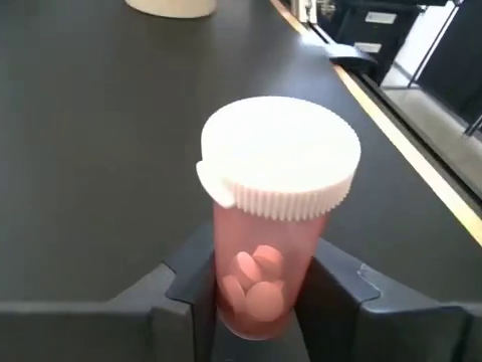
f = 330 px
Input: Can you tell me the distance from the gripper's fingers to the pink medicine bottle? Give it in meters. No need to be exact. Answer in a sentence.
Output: It's 0.06 m.
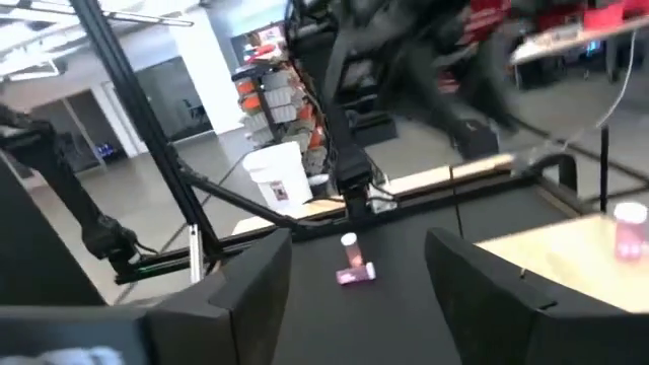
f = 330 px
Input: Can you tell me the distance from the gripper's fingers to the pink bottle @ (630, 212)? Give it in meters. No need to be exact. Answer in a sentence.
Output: It's 0.43 m.
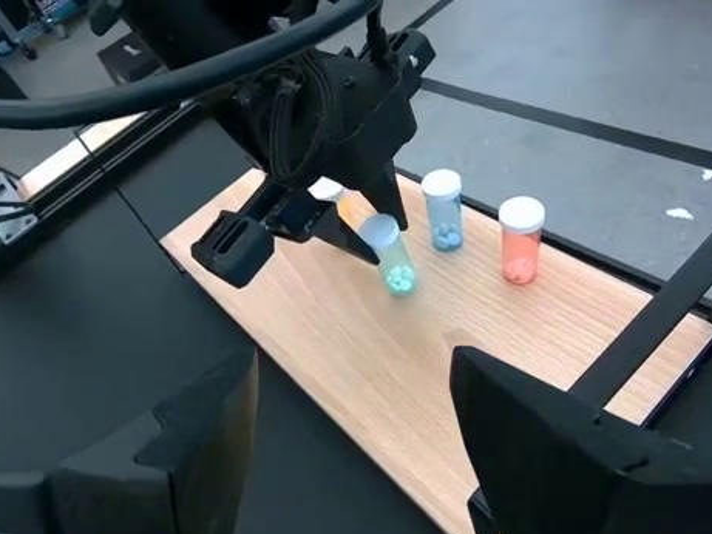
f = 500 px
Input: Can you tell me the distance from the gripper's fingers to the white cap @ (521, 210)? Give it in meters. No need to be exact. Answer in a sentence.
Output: It's 0.24 m.
